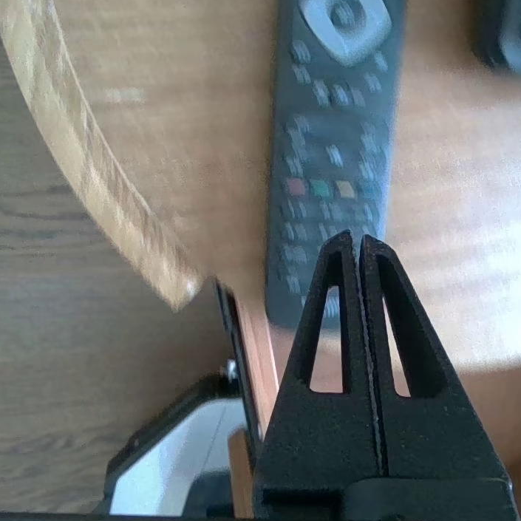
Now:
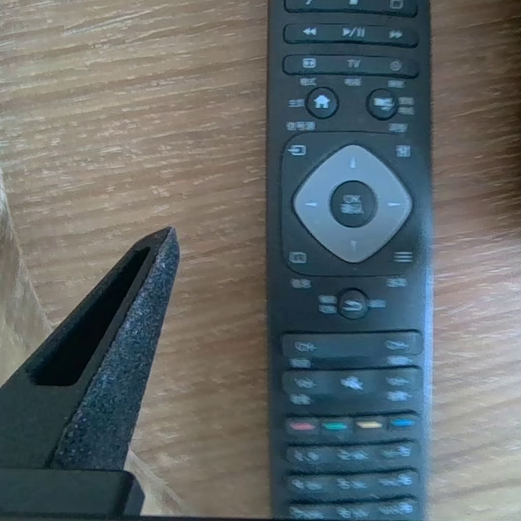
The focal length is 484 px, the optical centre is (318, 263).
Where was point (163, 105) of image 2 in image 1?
out of view
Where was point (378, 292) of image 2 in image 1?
[358, 84]
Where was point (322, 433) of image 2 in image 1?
[312, 192]
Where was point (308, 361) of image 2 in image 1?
[303, 134]
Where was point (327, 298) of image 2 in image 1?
[321, 85]
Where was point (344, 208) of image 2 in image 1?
[340, 16]
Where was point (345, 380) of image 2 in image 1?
[329, 149]
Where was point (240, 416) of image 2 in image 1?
[241, 191]
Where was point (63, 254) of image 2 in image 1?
[94, 38]
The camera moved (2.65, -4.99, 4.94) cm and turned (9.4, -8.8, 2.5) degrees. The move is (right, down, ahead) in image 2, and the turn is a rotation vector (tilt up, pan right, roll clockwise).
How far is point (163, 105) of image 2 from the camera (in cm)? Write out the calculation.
In image 1: out of view, so can't triangulate
Depth ≈ 17.1 cm
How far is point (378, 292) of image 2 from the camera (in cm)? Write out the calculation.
In image 1: (358, 84)
Lens distortion: small
With the camera's turn undone = (358, 84) rotated by (-9.4, 8.8, -2.5) degrees = (425, 164)
Parallax in y = 164 - 292 = -128 px
Pixels from centre = 164 - 263 = -99 px
Depth = (focal length · move down - pixels from centre · move ahead) / parallax = (484 · (-4.99) - (-99) · 4.94) / (-128) = (-2415.16 - (-489.06)) / (-128) = -1926.1 / (-128) = 15.0 cm
